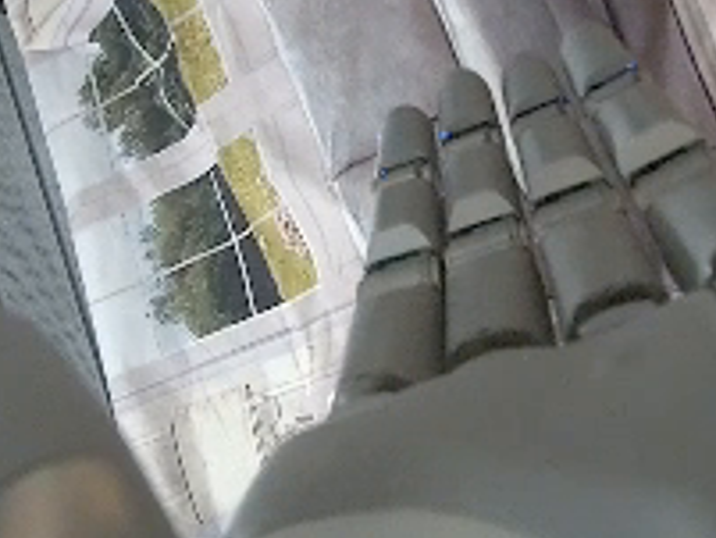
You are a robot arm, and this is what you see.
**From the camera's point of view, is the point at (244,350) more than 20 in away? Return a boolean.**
True

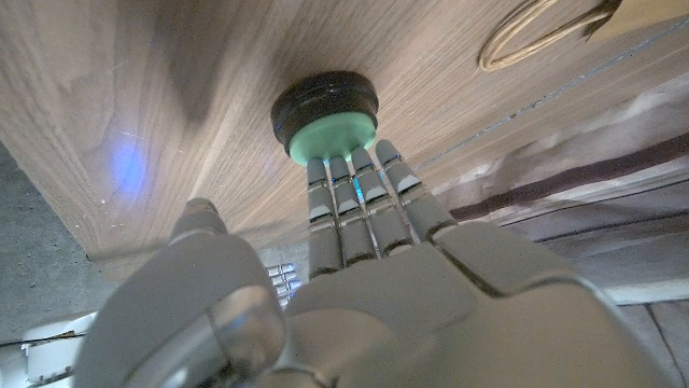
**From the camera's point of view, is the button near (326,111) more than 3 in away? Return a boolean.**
True

